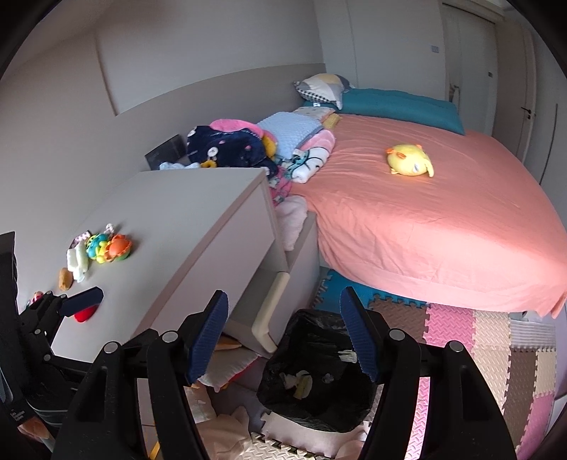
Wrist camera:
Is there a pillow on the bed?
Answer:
Yes, there is.
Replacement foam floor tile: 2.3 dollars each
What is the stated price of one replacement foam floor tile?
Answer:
One replacement foam floor tile costs 2.3 dollars.
I want to know how far the spot at pixel (186, 64) is from the camera.
Answer:
about 593 mm
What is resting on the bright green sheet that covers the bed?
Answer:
The sheet is pink-orange, not green; a yellow plush toy rests on it.
Camera distance of the spot at pixel (154, 90)?
Answer:
about 524 mm
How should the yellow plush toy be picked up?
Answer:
Grasp it gently around its soft body and lift it straight up.
camera to the black-lined trash bin near (315, 375) longer than camera to the spot at pixel (275, 117)? (yes/no)
Answer:
no
